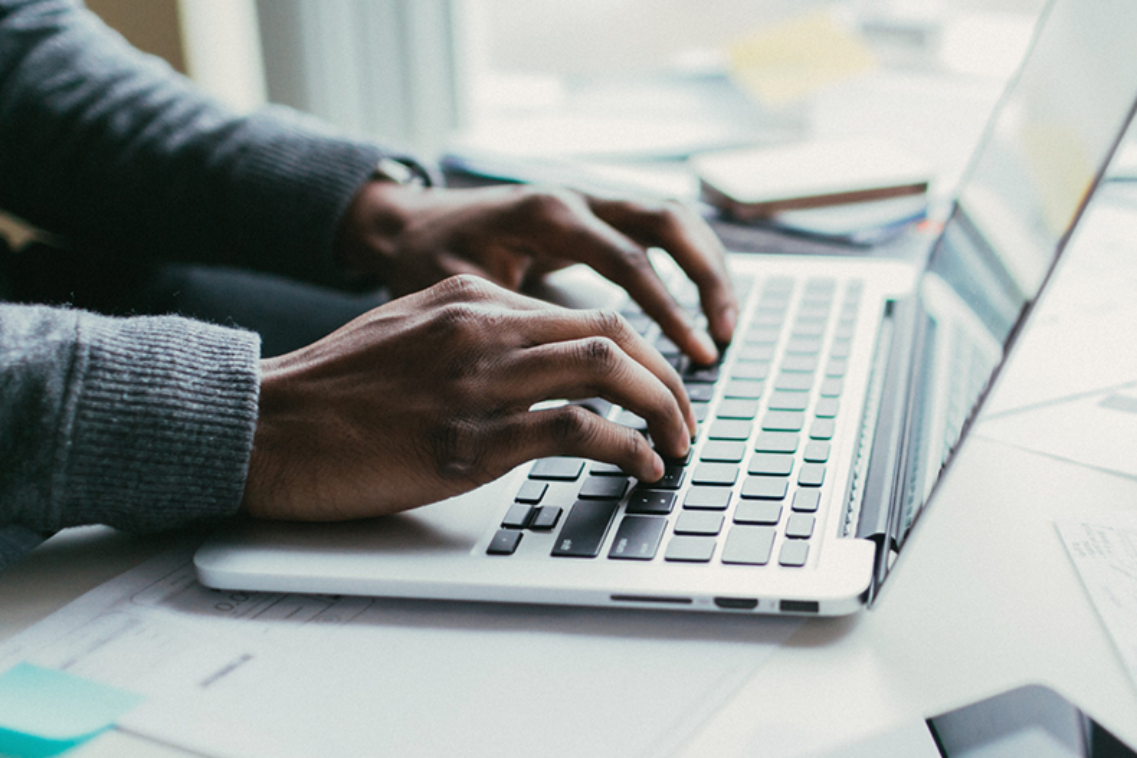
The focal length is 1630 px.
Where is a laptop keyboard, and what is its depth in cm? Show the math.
Location: (728, 449)
Edge pixels: (501, 555), (861, 291)
Apparent span = √((861 − 501)² + (555 − 291)²) = 446 px
Real span ≈ 14.4 cm
Distance = focal length × real span / apparent span = 1630 × 14.4 / 446 = 52.6 cm
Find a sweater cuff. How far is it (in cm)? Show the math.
Location: (156, 422)
Edge pixels: (101, 522), (210, 327)
Apparent span = √((210 − 101)² + (522 − 327)²) = 223 px
Real span ≈ 6.8 cm
Distance = focal length × real span / apparent span = 1630 × 6.8 / 223 = 49.7 cm
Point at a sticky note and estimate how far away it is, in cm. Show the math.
Location: (798, 58)
Edge pixels: (731, 72), (865, 45)
Apparent span = √((865 − 731)² + (72 − 45)²) = 137 px
Real span ≈ 8.3 cm
Distance = focal length × real span / apparent span = 1630 × 8.3 / 137 = 98.8 cm
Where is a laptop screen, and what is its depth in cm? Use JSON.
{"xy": [1047, 157], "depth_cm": 57.5}
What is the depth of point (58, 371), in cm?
48.3
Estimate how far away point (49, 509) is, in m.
0.49
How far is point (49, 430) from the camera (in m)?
0.48
